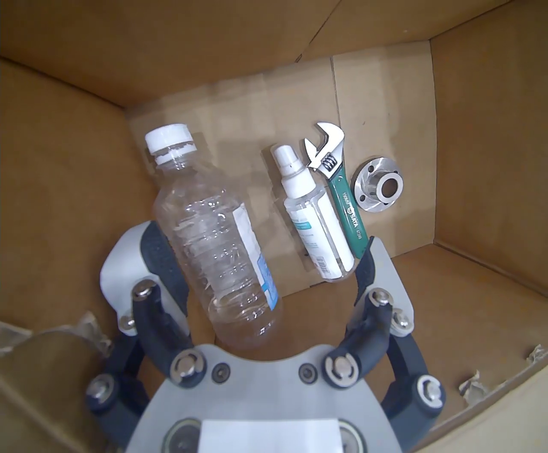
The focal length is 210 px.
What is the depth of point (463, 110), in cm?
17.4
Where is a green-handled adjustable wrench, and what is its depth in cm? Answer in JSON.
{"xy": [328, 159], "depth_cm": 18.6}
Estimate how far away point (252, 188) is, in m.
0.19
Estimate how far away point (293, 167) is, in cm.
16.8
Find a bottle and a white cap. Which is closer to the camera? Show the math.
Bottle: at (307, 203), depth ~ 17.2 cm
White cap: at (162, 137), depth ~ 12.8 cm
Depths: 12.8 < 17.2
Closer to the camera: white cap
